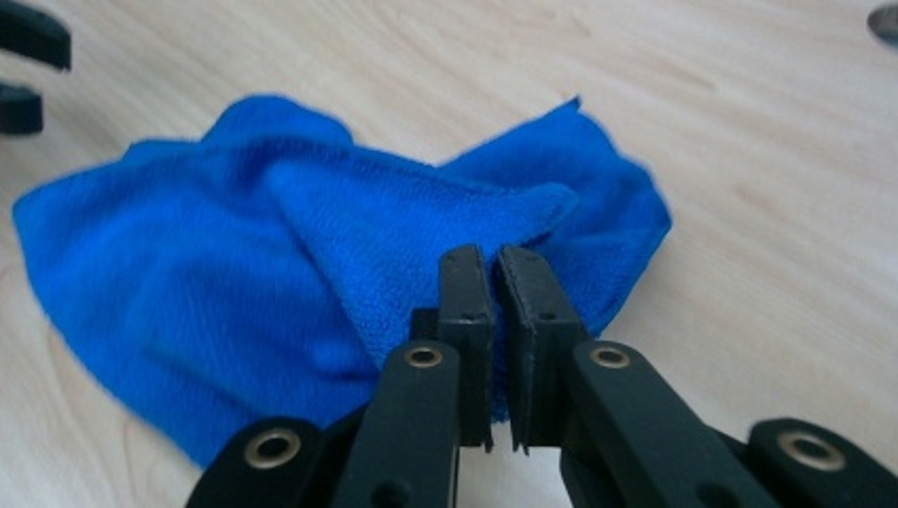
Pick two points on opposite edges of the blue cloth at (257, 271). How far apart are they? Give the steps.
Real size ≈ 20.4 cm
Opposite edges: (64, 336), (614, 151)
Size in the image = sqrt((614 - 64)^2 + (336 - 151)^2) = 580 px
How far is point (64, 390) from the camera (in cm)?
16.8
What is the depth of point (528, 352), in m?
0.076
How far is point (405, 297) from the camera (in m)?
0.123
